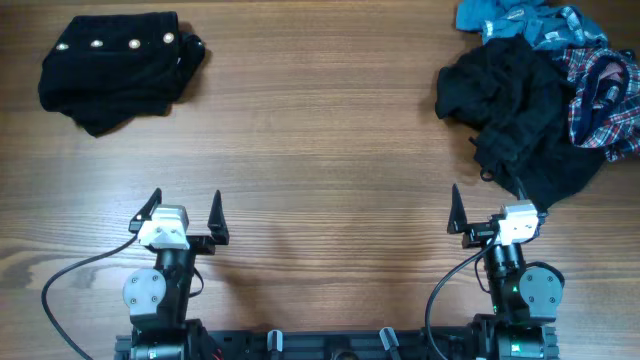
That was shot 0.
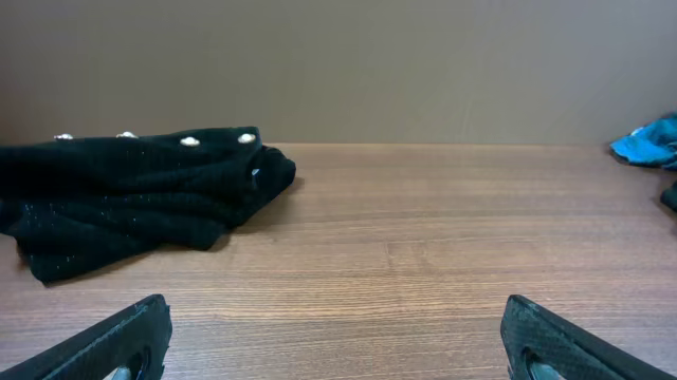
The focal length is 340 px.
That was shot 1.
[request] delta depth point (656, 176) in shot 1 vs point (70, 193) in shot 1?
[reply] About 21.9 cm.
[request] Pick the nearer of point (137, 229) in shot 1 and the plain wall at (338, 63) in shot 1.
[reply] Point (137, 229) in shot 1.
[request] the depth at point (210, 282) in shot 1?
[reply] About 32.5 cm.
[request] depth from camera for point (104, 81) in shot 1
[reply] About 54.4 cm.
